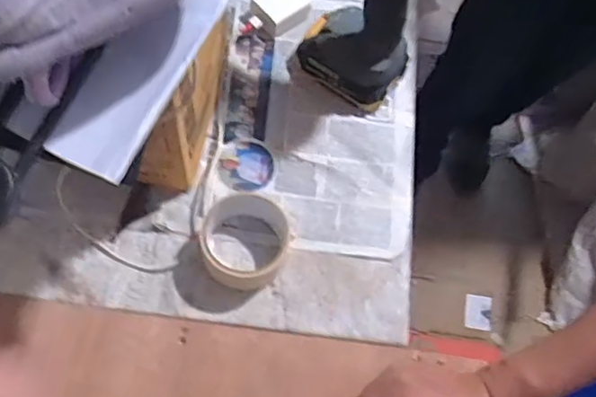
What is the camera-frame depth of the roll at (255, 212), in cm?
59.7
